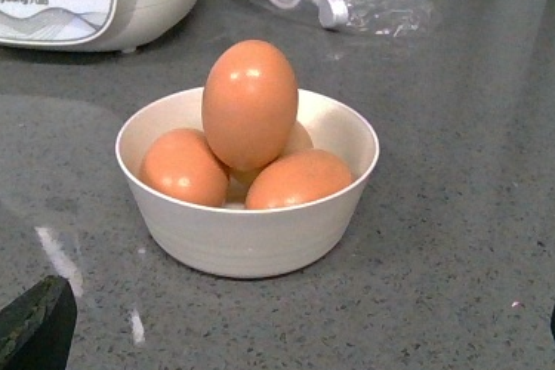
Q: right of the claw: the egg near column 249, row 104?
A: no
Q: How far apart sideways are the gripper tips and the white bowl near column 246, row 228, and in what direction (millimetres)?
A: left by 12
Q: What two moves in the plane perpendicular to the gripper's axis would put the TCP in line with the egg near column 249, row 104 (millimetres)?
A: left by 11, then down by 35
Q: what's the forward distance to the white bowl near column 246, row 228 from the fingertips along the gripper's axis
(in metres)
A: 0.111
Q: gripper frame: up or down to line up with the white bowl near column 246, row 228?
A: down
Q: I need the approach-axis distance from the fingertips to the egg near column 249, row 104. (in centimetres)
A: 15.5
